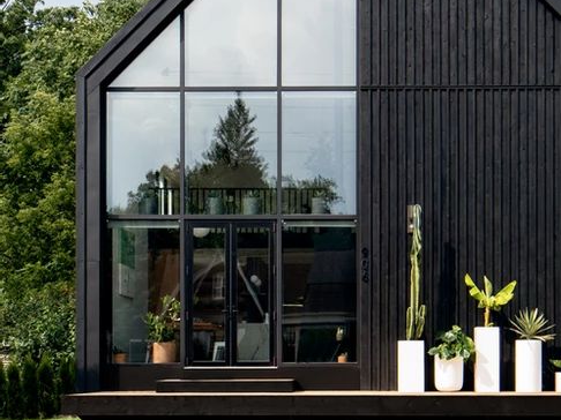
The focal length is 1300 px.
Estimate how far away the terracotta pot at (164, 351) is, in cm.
1673.4
